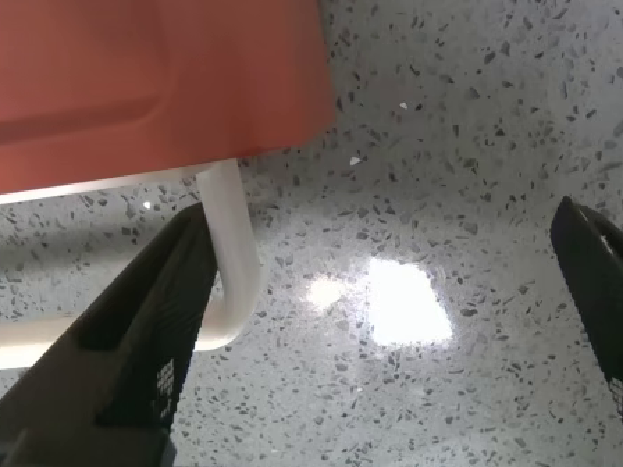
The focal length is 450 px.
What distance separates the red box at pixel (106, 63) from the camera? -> By my estimate, the red box at pixel (106, 63) is 66 mm from the camera.
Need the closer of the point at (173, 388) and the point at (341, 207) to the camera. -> Of the point at (173, 388) and the point at (341, 207), the one in front from the camera's view is the point at (173, 388).
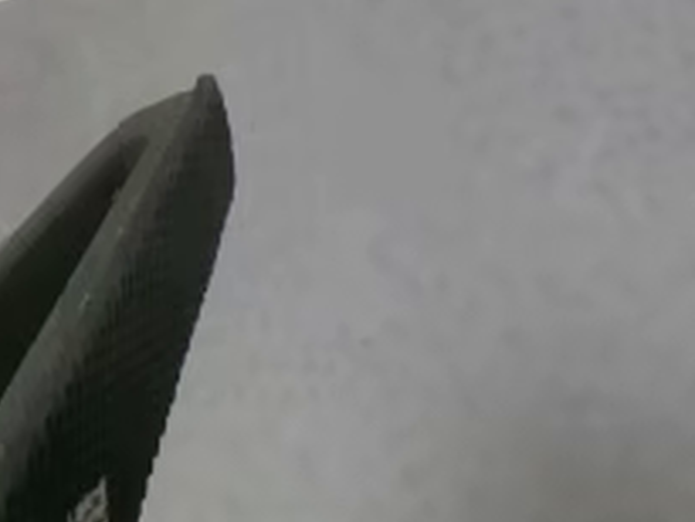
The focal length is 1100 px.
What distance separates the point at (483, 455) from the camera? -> By my estimate, the point at (483, 455) is 503 mm from the camera.
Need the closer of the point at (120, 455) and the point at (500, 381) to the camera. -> Of the point at (120, 455) and the point at (500, 381), the one in front from the camera's view is the point at (120, 455).
